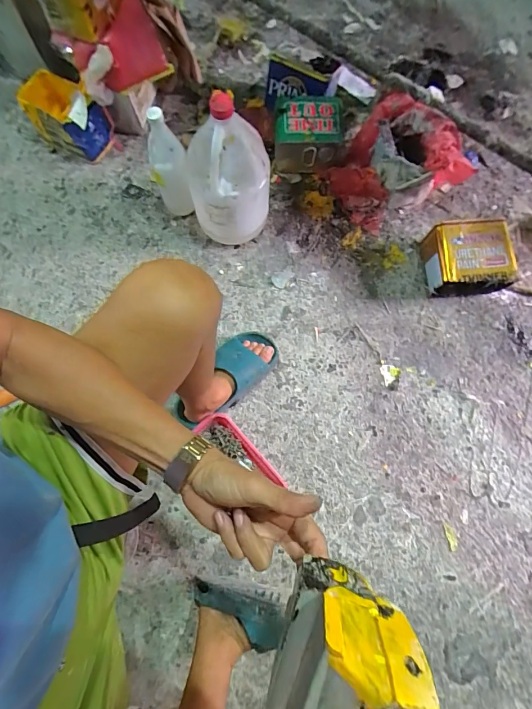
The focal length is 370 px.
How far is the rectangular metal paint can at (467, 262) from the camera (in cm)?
85.5
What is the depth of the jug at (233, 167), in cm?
74.7
